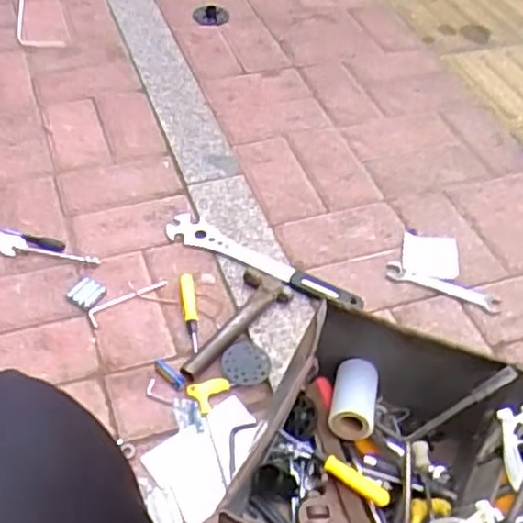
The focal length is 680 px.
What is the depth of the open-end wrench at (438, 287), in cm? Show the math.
Edge pixels: (386, 268), (497, 305)
Actual size parallel to the image plane ≈ 16.6 cm
Apparent size = √((497 - 386)² + (305 - 268)²) = 117 px
Distance from the camera = focal length · actual size / apparent size = 680 · 16.6 / 117 = 96.5 cm
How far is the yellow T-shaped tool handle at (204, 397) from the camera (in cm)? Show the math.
Edge pixels: (195, 401), (226, 379)
Actual size parallel to the image plane ≈ 4.8 cm
Apparent size = √((226 - 195)² + (401 - 379)²) = 38 px
Distance from the camera = focal length · actual size / apparent size = 680 · 4.8 / 38 = 85.9 cm
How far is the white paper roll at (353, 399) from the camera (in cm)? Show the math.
Edge pixels: (358, 358), (350, 441)
Actual size parallel to the image plane ≈ 9.6 cm
Apparent size = √((358 - 350)² + (441 - 358)²) = 83 px
Distance from the camera = focal length · actual size / apparent size = 680 · 9.6 / 83 = 78.7 cm
